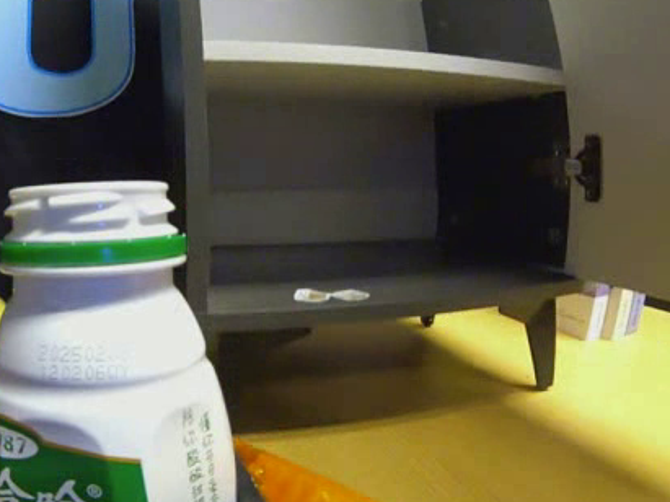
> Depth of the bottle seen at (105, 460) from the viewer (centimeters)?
8.1 centimeters
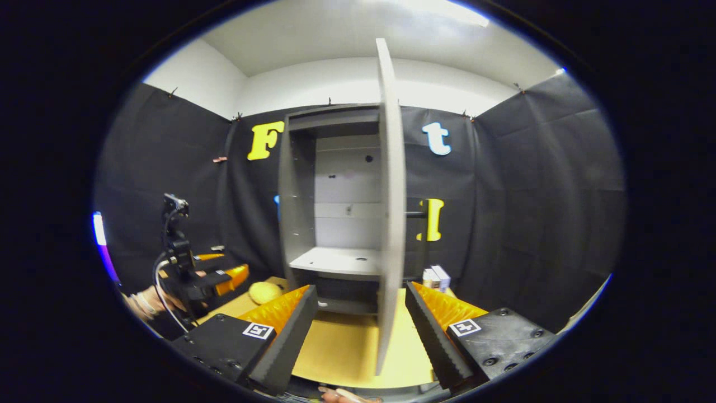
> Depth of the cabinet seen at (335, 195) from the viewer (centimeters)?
79.3 centimeters
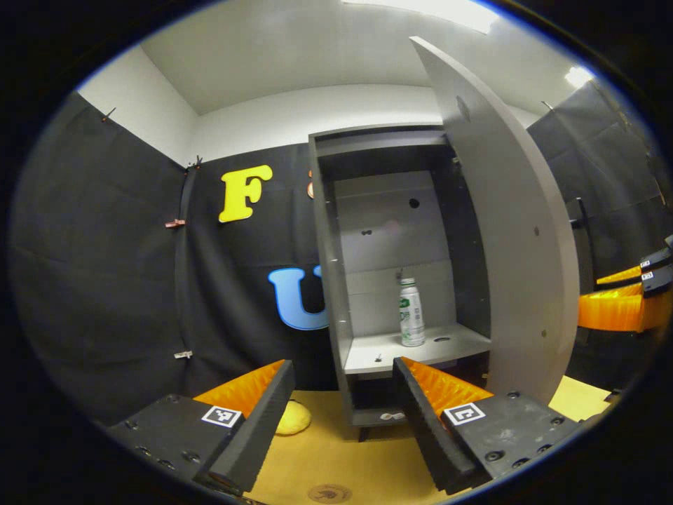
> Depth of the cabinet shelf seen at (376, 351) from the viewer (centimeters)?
52.1 centimeters
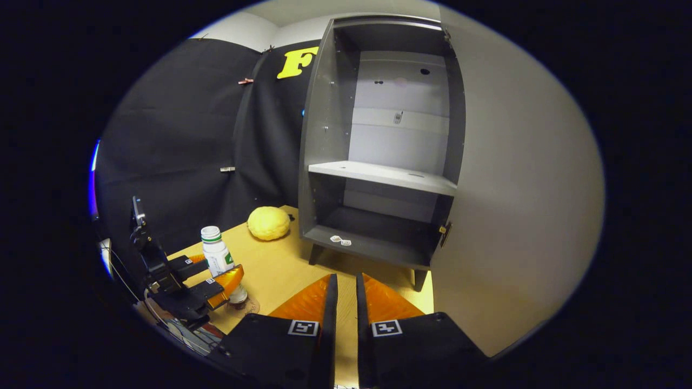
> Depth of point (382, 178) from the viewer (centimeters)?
32.9 centimeters
